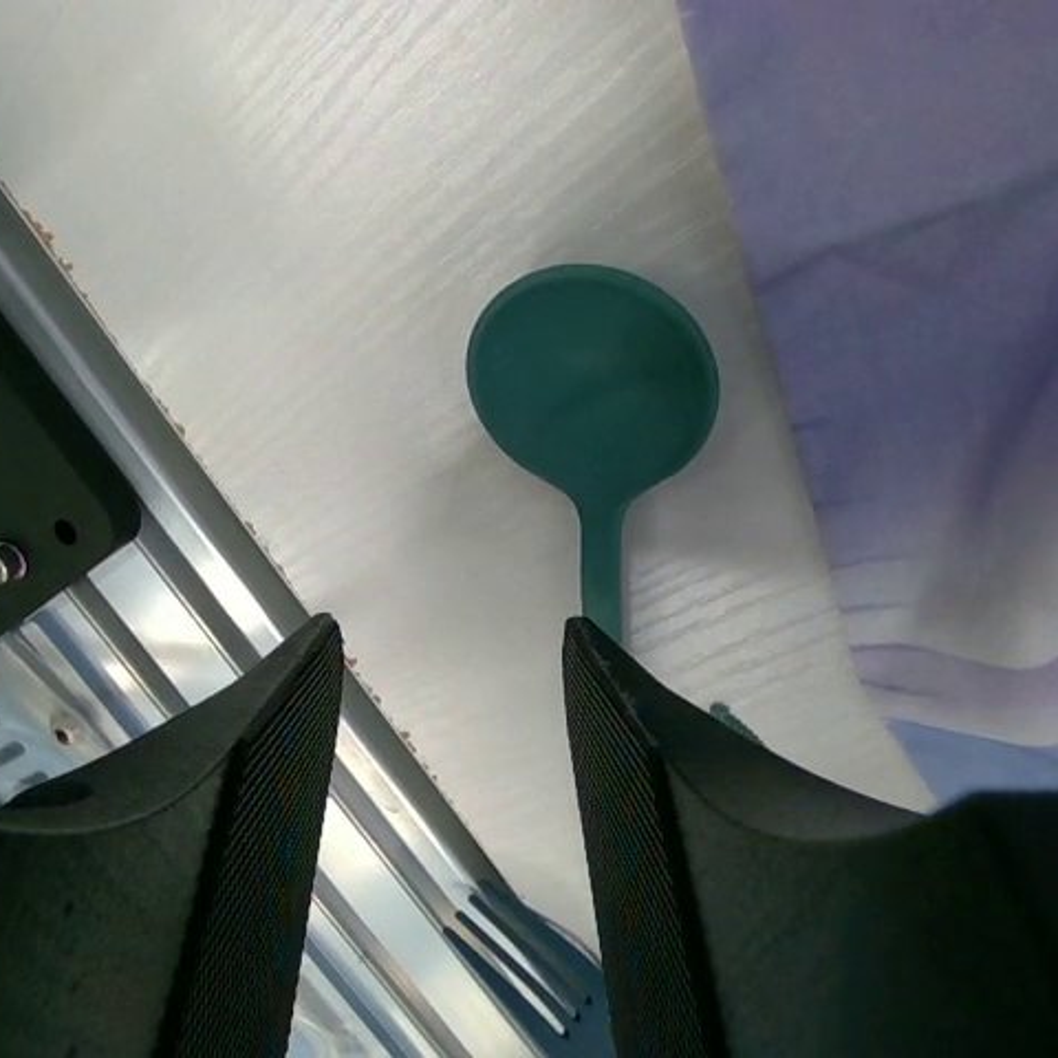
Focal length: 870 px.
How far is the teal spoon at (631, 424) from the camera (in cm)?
15.0
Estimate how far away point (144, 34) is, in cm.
15.3
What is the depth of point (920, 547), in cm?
14.4
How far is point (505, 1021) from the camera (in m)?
0.230
